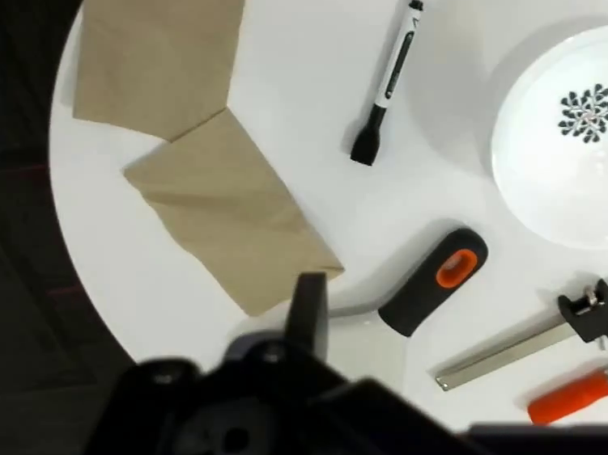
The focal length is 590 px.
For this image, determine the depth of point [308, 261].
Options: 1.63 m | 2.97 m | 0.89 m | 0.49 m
0.49 m
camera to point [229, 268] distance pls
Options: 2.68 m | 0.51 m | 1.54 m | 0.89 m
0.51 m
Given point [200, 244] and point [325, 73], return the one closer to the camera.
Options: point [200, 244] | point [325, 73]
point [325, 73]
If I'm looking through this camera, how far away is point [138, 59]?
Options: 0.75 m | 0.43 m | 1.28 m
0.43 m
